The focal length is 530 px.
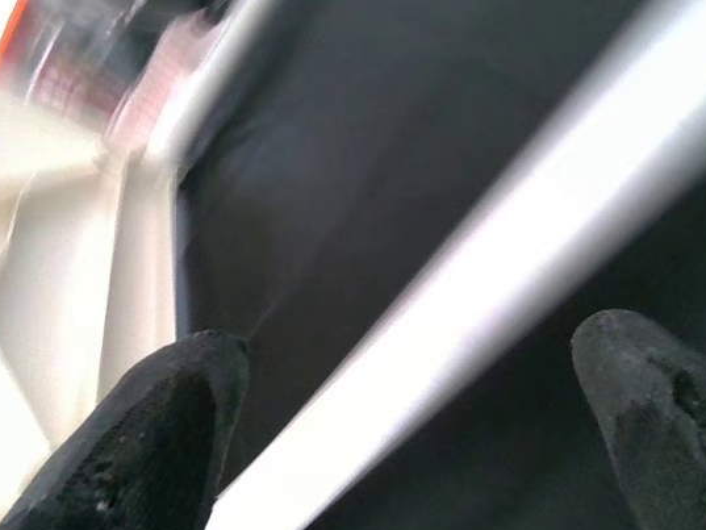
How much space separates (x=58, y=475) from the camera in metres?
0.062

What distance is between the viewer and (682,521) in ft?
0.223

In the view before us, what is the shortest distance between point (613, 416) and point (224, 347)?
0.218 feet

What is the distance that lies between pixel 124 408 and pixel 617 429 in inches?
2.97

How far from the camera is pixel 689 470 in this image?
6.5 centimetres

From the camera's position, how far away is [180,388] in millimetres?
75

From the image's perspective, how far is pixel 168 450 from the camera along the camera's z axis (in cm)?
7.0

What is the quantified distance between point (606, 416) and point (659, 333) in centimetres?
1.7

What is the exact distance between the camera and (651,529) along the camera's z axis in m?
0.076

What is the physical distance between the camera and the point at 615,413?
85mm

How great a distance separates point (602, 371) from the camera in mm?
90

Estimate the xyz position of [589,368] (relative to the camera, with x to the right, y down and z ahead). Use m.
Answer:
(0.043, 0.019, 0.095)

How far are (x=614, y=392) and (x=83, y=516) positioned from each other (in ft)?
0.257

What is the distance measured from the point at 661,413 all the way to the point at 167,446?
0.219 feet

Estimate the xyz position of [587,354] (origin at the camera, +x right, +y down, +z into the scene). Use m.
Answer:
(0.043, 0.016, 0.096)

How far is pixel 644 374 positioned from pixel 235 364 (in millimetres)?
66

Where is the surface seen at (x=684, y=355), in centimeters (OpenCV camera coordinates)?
(4.8, 1.3, 7.5)

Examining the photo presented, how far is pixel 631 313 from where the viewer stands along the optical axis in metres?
0.093
